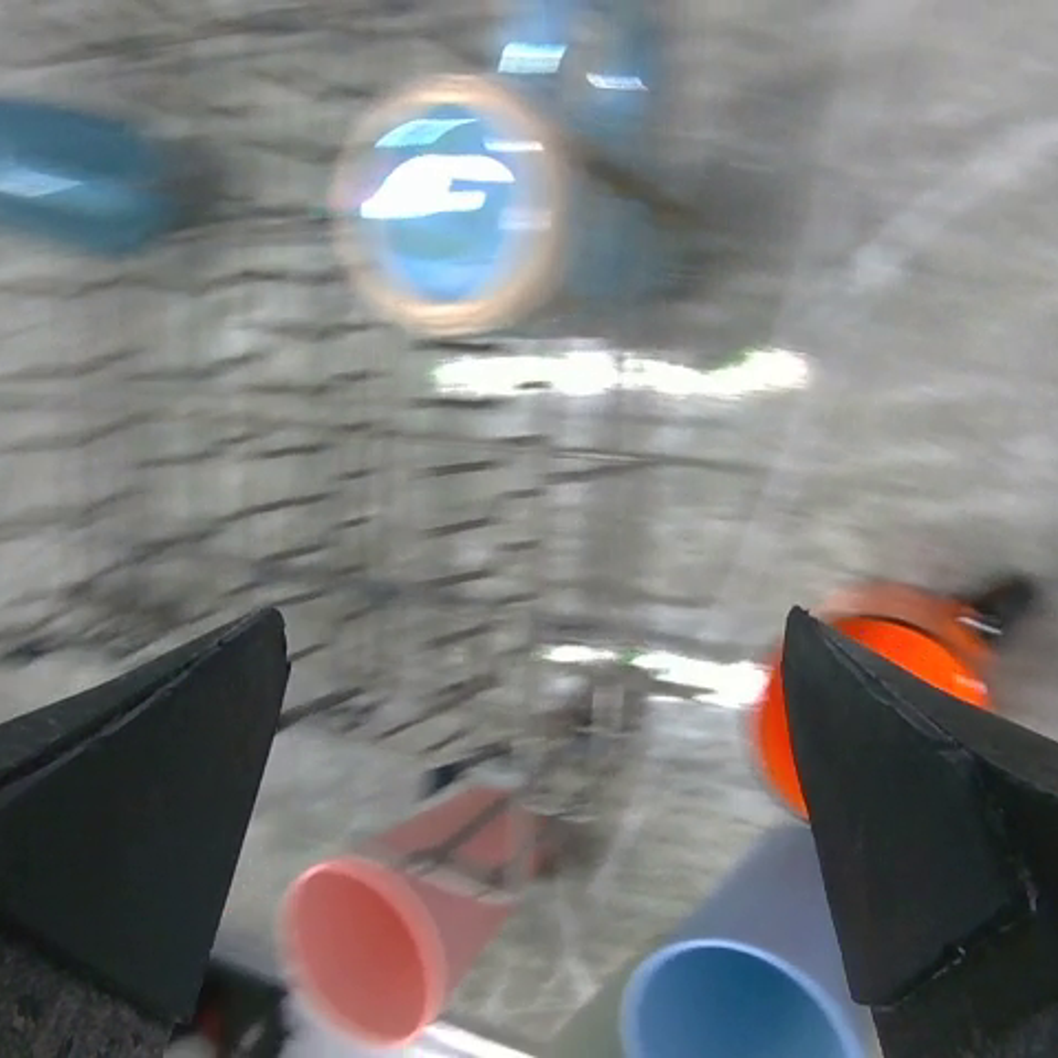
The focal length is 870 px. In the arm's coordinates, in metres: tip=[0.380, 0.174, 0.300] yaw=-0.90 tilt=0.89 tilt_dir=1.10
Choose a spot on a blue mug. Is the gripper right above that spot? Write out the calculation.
Blue mug: at (45, 170)
Going straight down, the gripper lands at: (840, 514)
Gap right in the picture ≈ -0.372 m
Gap up in the picture ≈ 0.174 m
Picture right, in the arm's axes = (cos(yaw), sin(yaw)) = (cos(-0.90), sin(-0.90)) = (0.622, -0.783)
Picture up, in the arm's axes = (-sin(yaw), cos(yaw)) = (0.783, 0.622)
Move = gap right × picture right + gap up × picture up = -0.372 × (0.622, -0.783) + 0.174 × (0.783, 0.622) = (-0.095, 0.400) m
Goal = tip + move = (0.380, 0.174) + (-0.095, 0.400) = (0.285, 0.574) m
Length of the move = √((-0.095)² + 0.400²) = 0.411 m
Lined up (within 0.02 m)? 0.411 ≥ 0.02, so no
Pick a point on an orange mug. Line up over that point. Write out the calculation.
Orange mug: at (942, 638)
Going straight down, the gripper lands at: (840, 514)
Gap right in the picture ≈ 0.051 m
Gap up in the picture ≈ -0.037 m
Picture right, in the arm's axes = (cos(yaw), sin(yaw)) = (cos(-0.90), sin(-0.90)) = (0.622, -0.783)
Picture up, in the arm's axes = (-sin(yaw), cos(yaw)) = (0.783, 0.622)
Move = gap right × picture right + gap up × picture up = 0.051 × (0.622, -0.783) + (-0.037) × (0.783, 0.622) = (0.003, -0.063) m
Goal = tip + move = (0.380, 0.174) + (0.003, -0.063) = (0.383, 0.111) m
Length of the move = √(0.003² + (-0.063)²) = 0.063 m
Lined up already (within 0.02 m)? 0.063 ≥ 0.02, so no
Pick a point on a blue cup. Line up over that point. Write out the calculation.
Blue cup: at (746, 981)
Going straight down, the gripper lands at: (840, 514)
Gap right in the picture ≈ -0.026 m
Gap up in the picture ≈ -0.210 m
Picture right, in the arm's axes = (cos(yaw), sin(yaw)) = (cos(-0.90), sin(-0.90)) = (0.622, -0.783)
Picture up, in the arm's axes = (-sin(yaw), cos(yaw)) = (0.783, 0.622)
Move = gap right × picture right + gap up × picture up = -0.026 × (0.622, -0.783) + (-0.210) × (0.783, 0.622) = (-0.181, -0.110) m
Goal = tip + move = (0.380, 0.174) + (-0.181, -0.110) = (0.199, 0.064) m
Length of the move = √((-0.181)² + (-0.110)²) = 0.212 m
Lined up already (within 0.02 m)? 0.212 ≥ 0.02, so no
